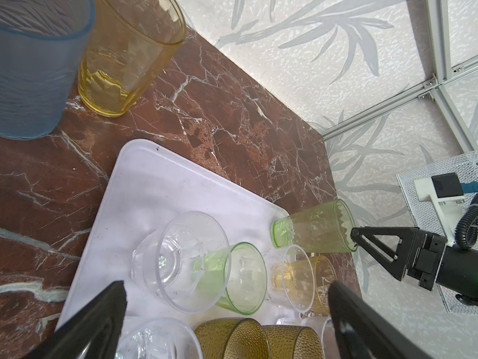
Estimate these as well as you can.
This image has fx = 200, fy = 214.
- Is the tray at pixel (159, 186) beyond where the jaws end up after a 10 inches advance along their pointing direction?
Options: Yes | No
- No
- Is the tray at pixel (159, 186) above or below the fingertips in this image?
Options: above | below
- above
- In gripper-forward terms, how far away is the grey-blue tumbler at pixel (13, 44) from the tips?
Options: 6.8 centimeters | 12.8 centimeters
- 6.8 centimeters
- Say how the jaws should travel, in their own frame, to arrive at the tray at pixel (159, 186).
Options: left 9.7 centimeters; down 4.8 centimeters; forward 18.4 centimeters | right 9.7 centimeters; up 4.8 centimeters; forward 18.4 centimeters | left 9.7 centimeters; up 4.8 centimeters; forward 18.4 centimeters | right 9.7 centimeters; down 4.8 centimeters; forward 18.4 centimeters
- left 9.7 centimeters; down 4.8 centimeters; forward 18.4 centimeters
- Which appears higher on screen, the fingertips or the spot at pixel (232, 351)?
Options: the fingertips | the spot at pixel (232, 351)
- the fingertips
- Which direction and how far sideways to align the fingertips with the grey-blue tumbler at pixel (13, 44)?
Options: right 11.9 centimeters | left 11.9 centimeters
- left 11.9 centimeters
